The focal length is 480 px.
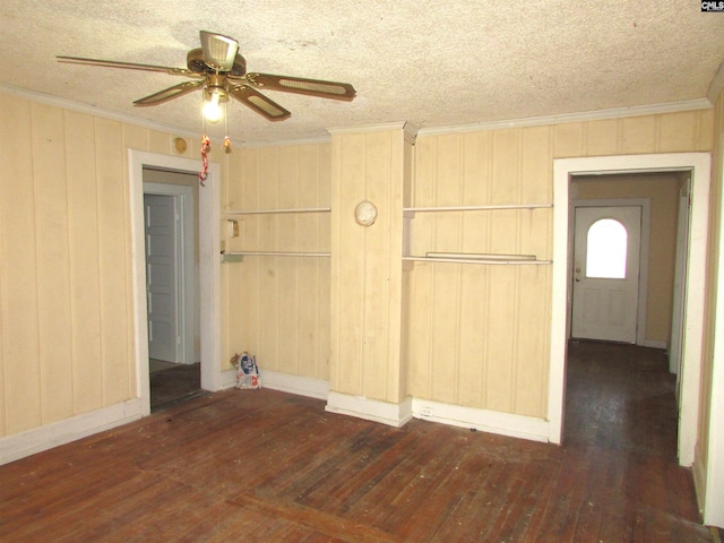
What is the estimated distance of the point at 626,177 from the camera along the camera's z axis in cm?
683

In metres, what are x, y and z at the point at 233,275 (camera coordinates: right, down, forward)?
(-1.28, 0.04, 4.82)

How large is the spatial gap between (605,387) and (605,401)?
47 cm

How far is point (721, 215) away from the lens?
2453mm

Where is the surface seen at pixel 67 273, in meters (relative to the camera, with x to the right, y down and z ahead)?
(-2.10, 0.01, 3.45)

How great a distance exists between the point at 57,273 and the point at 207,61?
2.31 metres

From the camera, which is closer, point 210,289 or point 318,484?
point 318,484

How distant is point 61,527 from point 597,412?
13.4ft

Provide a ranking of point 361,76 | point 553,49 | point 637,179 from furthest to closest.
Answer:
1. point 637,179
2. point 361,76
3. point 553,49

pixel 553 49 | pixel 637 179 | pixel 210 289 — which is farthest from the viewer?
pixel 637 179

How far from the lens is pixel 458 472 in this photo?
3.15 m

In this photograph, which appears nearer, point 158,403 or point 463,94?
point 463,94

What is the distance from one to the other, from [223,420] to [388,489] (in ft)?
5.50

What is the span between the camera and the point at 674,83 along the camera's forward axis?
9.05ft

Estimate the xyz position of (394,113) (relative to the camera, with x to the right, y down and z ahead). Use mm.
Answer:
(236, -1155, 3535)

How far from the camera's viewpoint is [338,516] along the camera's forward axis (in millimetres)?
2635

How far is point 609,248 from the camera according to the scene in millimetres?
7113

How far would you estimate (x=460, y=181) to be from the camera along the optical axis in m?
3.87

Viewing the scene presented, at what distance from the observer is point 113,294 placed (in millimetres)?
3752

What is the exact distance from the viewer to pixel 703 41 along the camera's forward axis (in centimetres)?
219

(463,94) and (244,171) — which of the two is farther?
(244,171)

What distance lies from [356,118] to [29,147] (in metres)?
2.25

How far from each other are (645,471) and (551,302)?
125cm
